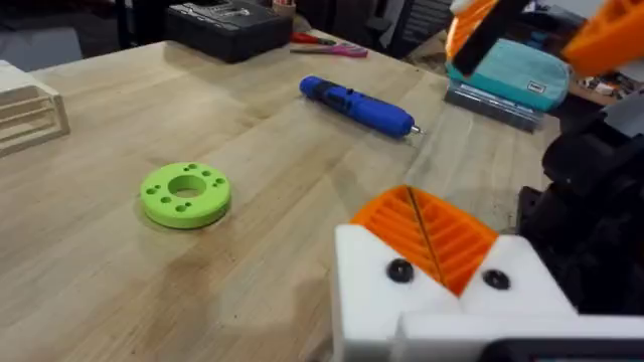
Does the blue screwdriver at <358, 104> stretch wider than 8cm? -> no
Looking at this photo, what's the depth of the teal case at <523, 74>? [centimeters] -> 74cm
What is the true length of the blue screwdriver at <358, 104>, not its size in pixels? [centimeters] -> 22cm
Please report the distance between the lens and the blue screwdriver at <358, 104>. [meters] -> 0.59m
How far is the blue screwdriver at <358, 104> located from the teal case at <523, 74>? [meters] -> 0.39m
